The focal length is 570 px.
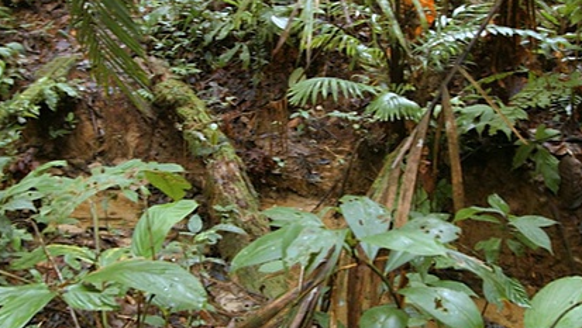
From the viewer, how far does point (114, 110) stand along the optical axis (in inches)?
149

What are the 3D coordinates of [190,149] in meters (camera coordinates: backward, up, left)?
(-3.41, 0.08, 0.60)

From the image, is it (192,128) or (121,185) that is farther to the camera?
(192,128)

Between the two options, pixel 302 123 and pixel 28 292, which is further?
pixel 302 123

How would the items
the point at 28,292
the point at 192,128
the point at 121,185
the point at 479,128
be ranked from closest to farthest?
the point at 28,292 < the point at 121,185 < the point at 479,128 < the point at 192,128

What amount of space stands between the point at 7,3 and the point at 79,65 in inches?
49.5

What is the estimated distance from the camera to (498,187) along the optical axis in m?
3.25

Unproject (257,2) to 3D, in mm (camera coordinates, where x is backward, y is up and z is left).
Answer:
(-3778, 1072, 224)

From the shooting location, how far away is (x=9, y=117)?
3.24 metres

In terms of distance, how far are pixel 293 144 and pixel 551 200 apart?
5.31 feet

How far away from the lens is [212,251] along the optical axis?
9.67 feet

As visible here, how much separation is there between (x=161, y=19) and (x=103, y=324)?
11.7ft

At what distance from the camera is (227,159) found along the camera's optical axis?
3.25 meters

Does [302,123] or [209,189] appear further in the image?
[302,123]

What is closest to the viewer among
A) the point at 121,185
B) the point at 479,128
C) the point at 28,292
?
the point at 28,292

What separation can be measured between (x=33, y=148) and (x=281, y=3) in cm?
209

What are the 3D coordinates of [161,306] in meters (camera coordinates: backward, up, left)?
(-1.52, -0.38, 0.35)

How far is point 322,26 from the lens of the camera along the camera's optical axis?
327cm

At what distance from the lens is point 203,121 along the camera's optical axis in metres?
3.50

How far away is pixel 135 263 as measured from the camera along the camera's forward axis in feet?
3.82

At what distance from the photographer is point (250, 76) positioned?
168 inches

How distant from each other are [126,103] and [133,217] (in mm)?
1004

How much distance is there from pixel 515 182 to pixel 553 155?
247 millimetres
